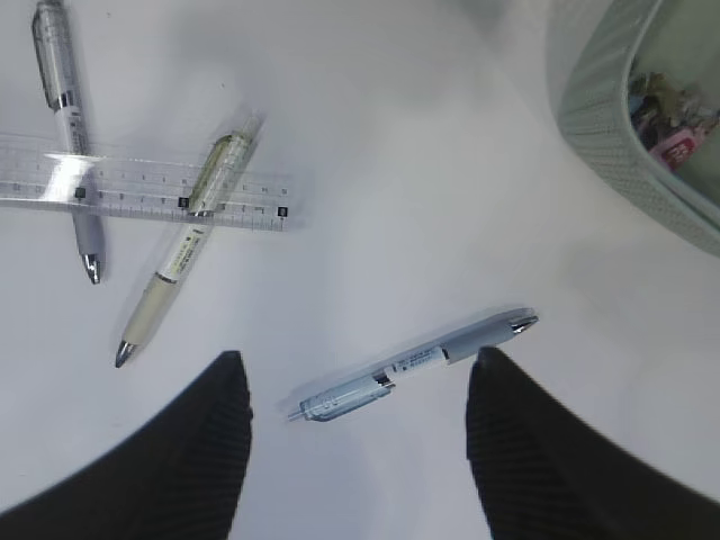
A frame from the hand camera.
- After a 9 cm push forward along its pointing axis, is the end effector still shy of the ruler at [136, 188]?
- Yes.
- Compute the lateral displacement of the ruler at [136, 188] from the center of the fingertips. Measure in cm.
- 10.9 cm left.
